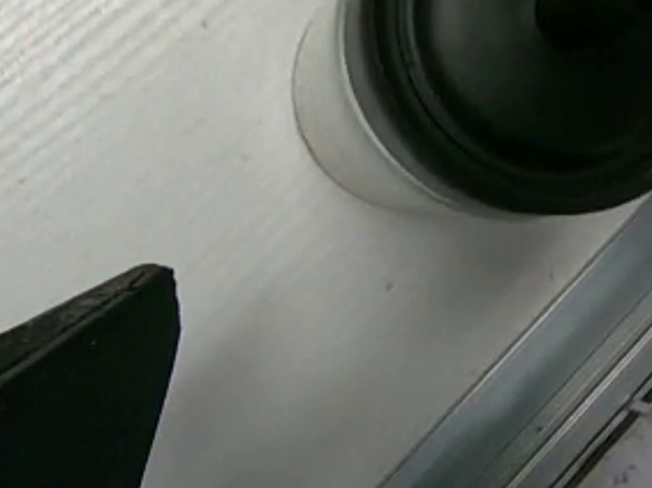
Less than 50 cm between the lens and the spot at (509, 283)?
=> Yes
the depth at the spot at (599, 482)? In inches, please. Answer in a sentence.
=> The spot at (599, 482) is at a depth of 9.9 in.
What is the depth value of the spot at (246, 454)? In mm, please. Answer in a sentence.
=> The spot at (246, 454) sits 241 mm from the camera.
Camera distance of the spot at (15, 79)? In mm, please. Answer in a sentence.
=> The camera is separated from the spot at (15, 79) by 229 mm.
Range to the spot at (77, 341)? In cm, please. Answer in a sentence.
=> The distance between the lens and the spot at (77, 341) is 12.0 cm.
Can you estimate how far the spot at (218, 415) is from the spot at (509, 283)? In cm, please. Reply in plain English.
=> Straight-line distance, the spot at (509, 283) to the spot at (218, 415): 8.4 cm.
